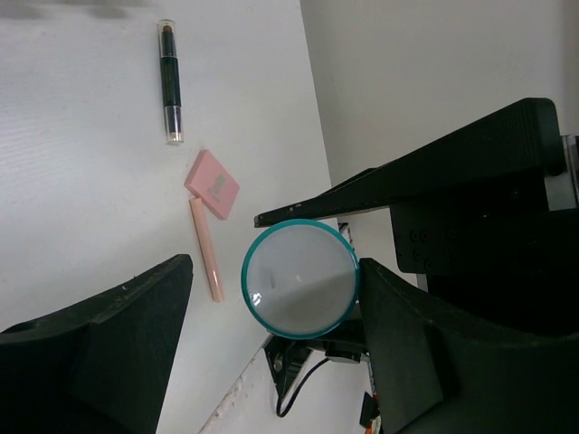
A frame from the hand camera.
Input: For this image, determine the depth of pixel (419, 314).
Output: 8.5 cm
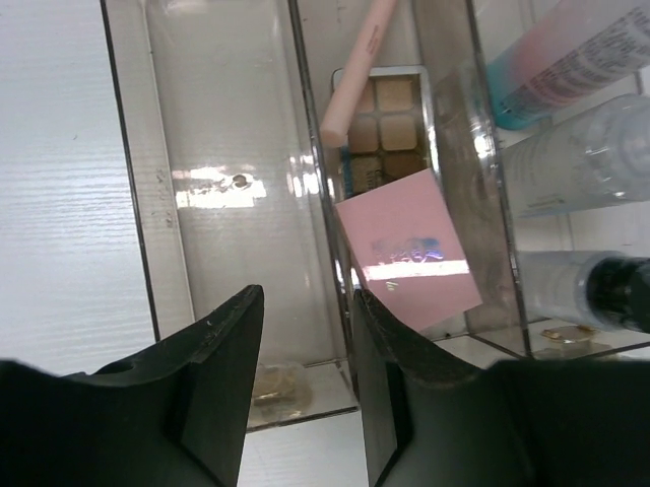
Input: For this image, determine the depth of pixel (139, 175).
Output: 21.6 cm
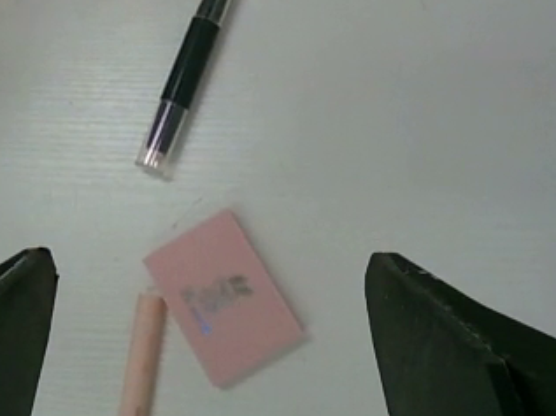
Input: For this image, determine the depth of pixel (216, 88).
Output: 36.6 cm
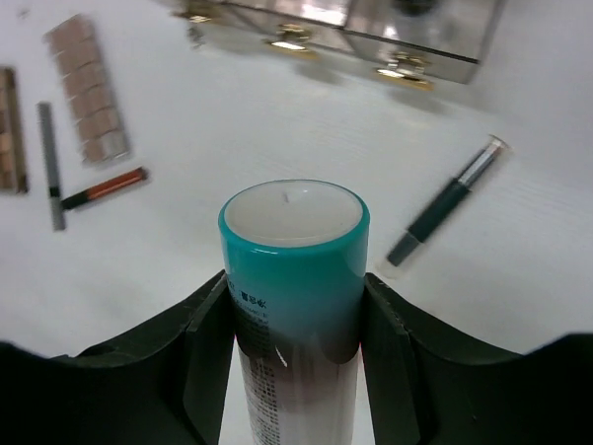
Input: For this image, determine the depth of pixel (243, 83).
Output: 31.3 cm
